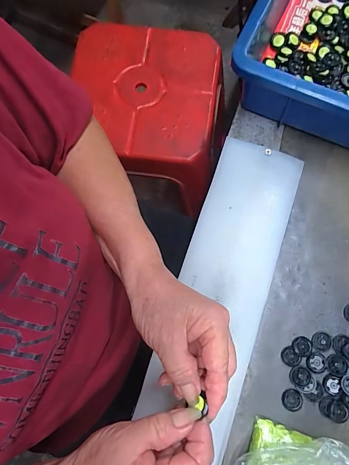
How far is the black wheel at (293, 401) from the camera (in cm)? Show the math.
Edges: (292, 388), (292, 412)
Real span ≈ 2.4 cm
Apparent span = 412 − 388 = 24 px
Focal length ≈ 300 px
Depth = focal length × real span / apparent span = 300 × 2.4 / 24 = 30.0 cm
